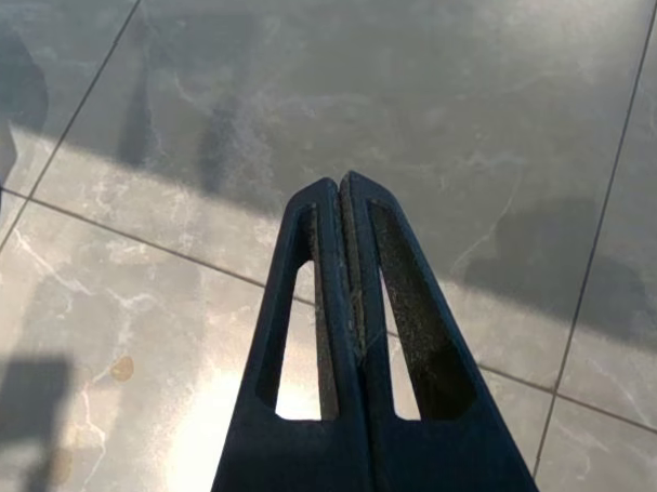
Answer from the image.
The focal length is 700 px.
From the viewpoint of this photo, the spot at (x=35, y=71) is 752mm away.
The z-distance from the camera to the spot at (x=340, y=58) is 755mm.
Between the spot at (x=79, y=38) and the spot at (x=55, y=349), the one lying at greater depth is the spot at (x=79, y=38).
The depth of the spot at (x=140, y=194) is 706mm.
As the crow flies, the spot at (x=340, y=58) to the spot at (x=35, y=71) is 343mm.
The estimated distance from the spot at (x=140, y=194) to the spot at (x=79, y=38) is 211mm.
In this photo, of the spot at (x=110, y=354) and the spot at (x=305, y=2), the more distant one is the spot at (x=305, y=2).
As the crow flies, the spot at (x=55, y=349) to the spot at (x=305, y=2) is 463mm.
